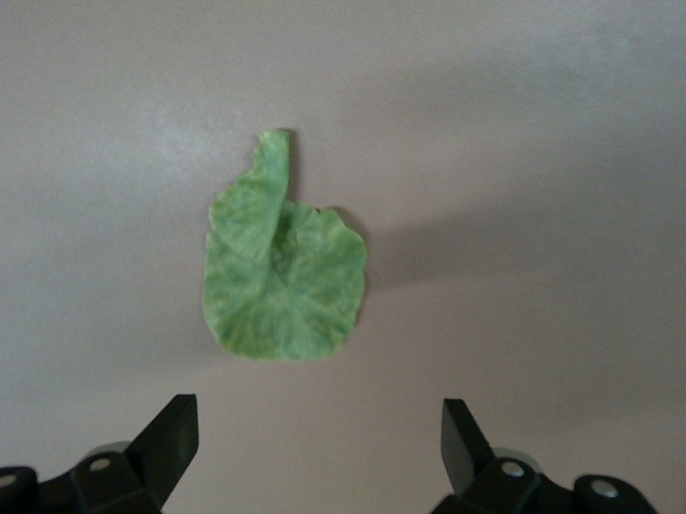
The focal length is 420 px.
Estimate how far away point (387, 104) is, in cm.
23.5
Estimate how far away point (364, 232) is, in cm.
25.9
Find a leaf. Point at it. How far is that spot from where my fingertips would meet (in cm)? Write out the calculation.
Where the fingertips would meet: at (320, 418), depth ≈ 16.4 cm
Leaf: at (284, 265), depth ≈ 26.2 cm
Forward = object depth - fingertip depth = 26.2 - 16.4 = 9.8 cm
Right of the fingertips ≈ -2.8 cm
Down from the fingertips ≈ -6.0 cm
Straight-line distance = √(forward² + right² + down²) = √(9.8² + (-2.8)² + (-6.0)²) = 11.8 cm
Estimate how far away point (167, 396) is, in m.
0.302
